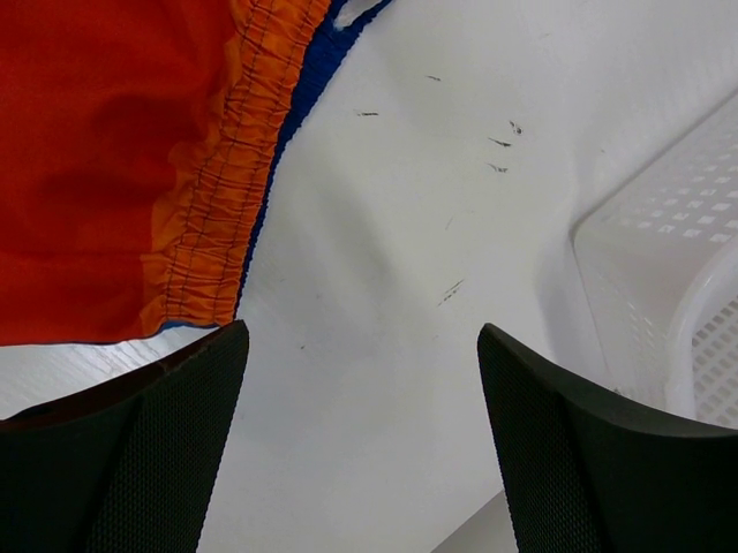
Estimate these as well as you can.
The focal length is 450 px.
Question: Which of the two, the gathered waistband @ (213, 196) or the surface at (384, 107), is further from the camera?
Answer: the surface at (384, 107)

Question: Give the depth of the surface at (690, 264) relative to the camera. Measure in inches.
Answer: 8.1 inches

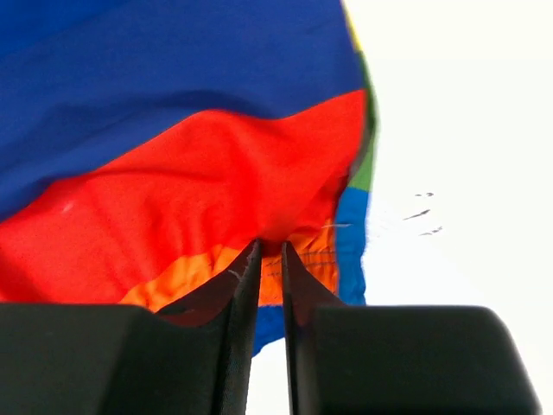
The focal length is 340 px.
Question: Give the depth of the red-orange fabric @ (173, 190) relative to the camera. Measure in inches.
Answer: 6.5 inches

